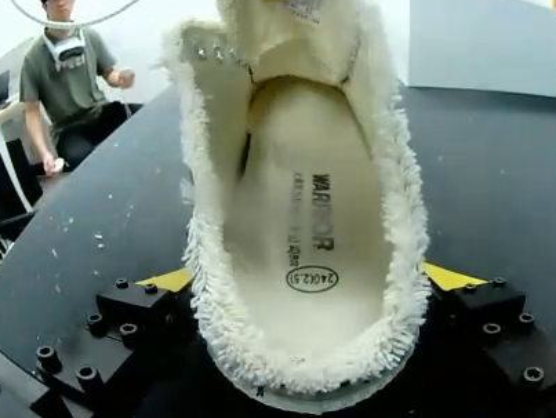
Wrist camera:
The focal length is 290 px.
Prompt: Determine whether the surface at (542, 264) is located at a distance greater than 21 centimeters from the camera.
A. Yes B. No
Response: B.

